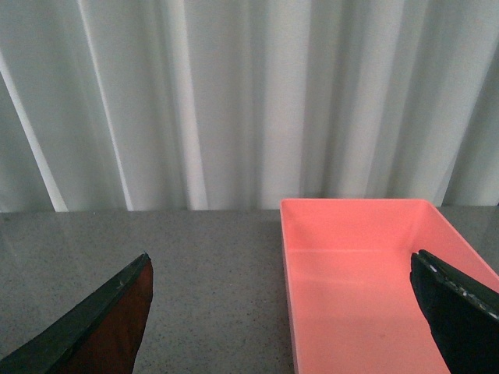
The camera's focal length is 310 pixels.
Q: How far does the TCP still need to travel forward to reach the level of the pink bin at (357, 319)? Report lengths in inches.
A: 8.1 in in the pointing direction.
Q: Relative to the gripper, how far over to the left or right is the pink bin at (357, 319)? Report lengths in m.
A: For the pink bin at (357, 319): 0.140 m right.
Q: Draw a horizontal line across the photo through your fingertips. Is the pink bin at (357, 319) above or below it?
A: The pink bin at (357, 319) appears below the fingertips in the photo.
